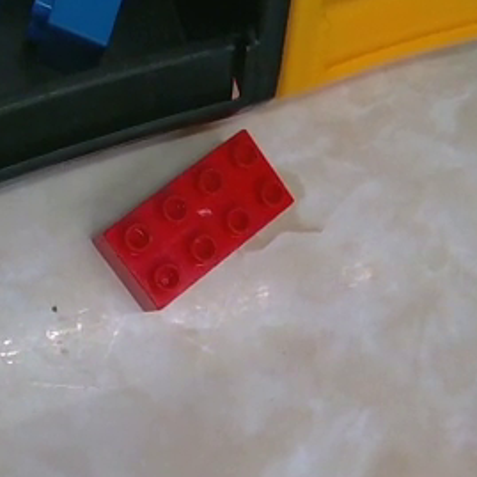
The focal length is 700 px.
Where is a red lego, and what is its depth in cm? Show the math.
Position in the image: (229, 195)
Endpoints: (121, 278), (270, 168)
Apparent span = sqrt((270 - 121)**2 + (278 - 168)**2) = 185 px
Physical span ~ 6.5 cm
Distance = focal length * physical span / apparent span = 700 * 6.5 / 185 = 24.6 cm
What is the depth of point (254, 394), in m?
0.261
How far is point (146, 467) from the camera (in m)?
0.247
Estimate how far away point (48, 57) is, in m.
0.229
